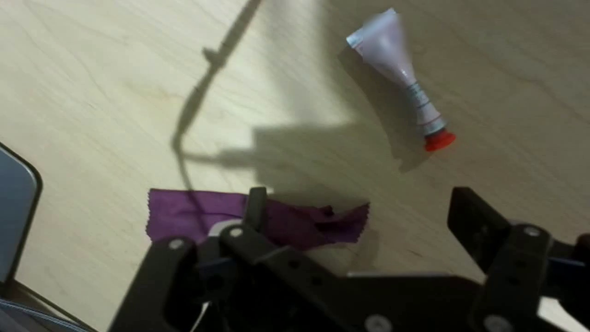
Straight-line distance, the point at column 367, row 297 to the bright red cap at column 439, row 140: 138 mm.
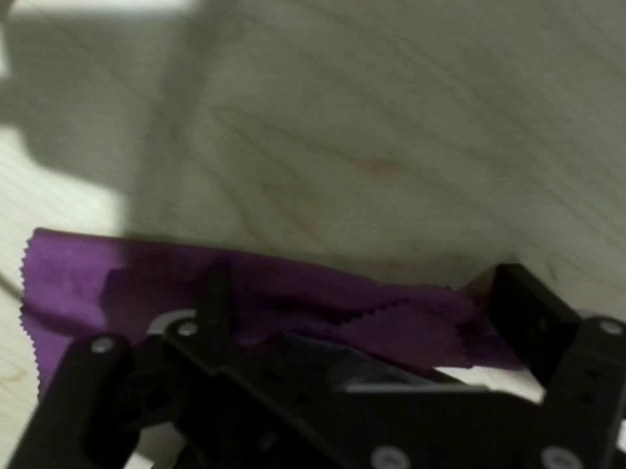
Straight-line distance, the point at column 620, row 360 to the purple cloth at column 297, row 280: 88 mm.
